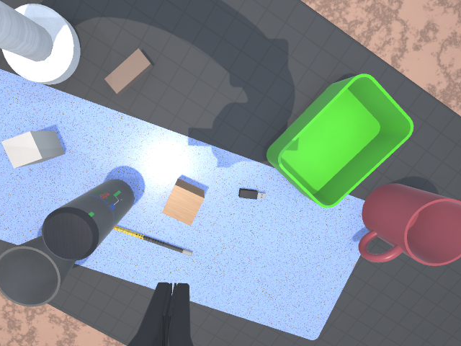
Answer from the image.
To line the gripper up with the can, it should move 9.1 cm left and 0.1 cm up.
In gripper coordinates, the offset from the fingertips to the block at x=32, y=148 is 18.8 cm left, 6.3 cm up and 19.0 cm forward.
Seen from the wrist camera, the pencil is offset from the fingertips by 5.7 cm left.
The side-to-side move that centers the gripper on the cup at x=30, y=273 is 21.9 cm left.
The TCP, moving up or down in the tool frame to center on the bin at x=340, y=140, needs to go 7.2 cm up.
